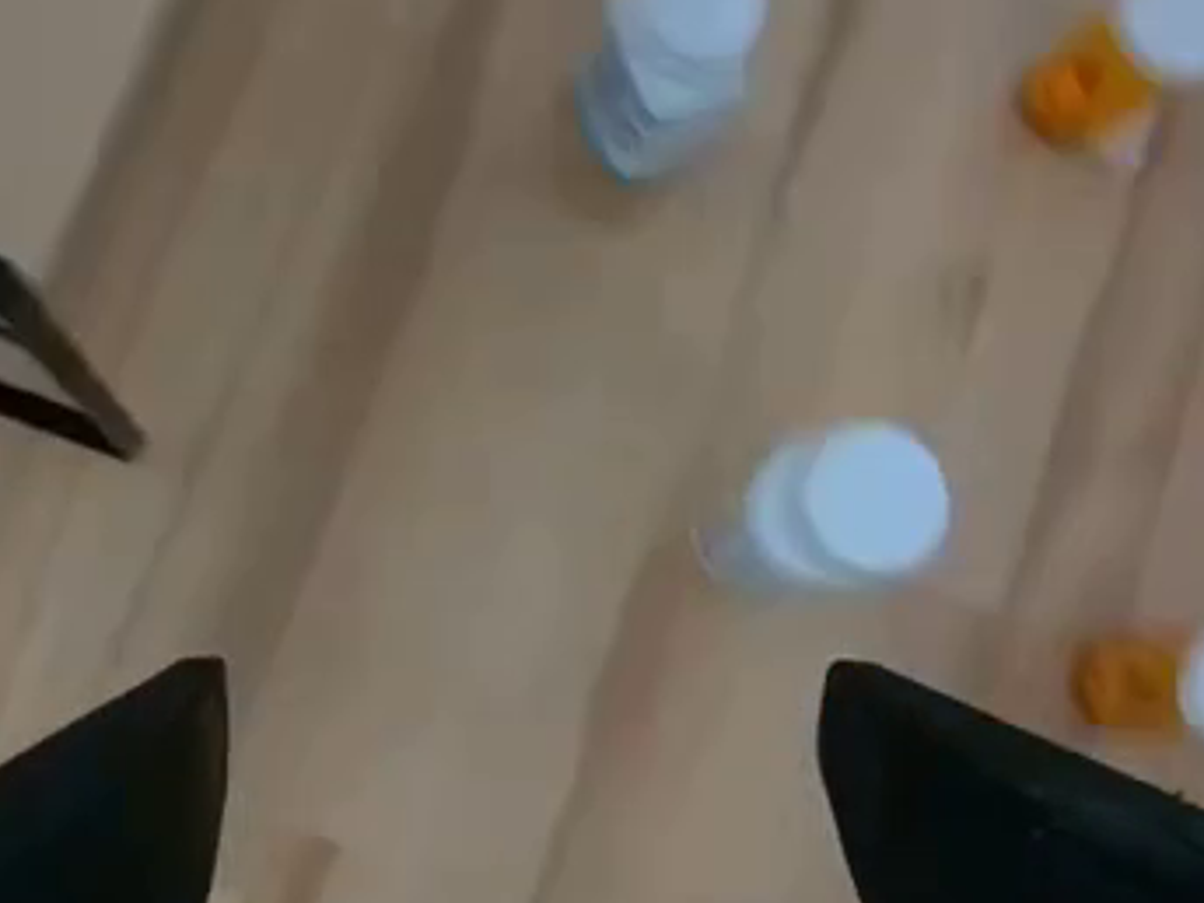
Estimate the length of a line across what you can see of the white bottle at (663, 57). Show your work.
Actual size ≈ 4.6 cm
Edge pixels: (608, 40), (745, 84)
Size in pixels = √((745 - 608)² + (84 - 40)²) = 144 px
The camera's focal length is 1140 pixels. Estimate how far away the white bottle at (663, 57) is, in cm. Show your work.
Distance from the camera = focal length · actual size / size in pixels = 1140 · 4.6 / 144 = 36.4 cm
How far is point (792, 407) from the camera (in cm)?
42.5
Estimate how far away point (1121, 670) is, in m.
0.41
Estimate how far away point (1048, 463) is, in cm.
43.4
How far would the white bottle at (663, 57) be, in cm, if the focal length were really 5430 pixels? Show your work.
Distance from the camera = focal length · actual size / size in pixels = 5430 · 4.6 / 144 = 173.5 cm
